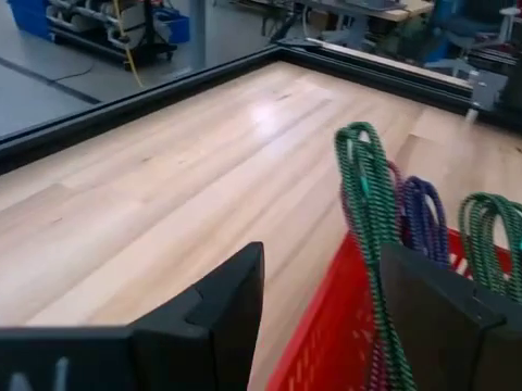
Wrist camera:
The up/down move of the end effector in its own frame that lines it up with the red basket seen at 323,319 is 0.046 meters down.
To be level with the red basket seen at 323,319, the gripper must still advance 0.029 meters.
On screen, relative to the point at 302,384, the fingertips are higher.
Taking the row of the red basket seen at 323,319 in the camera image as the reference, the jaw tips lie above it.
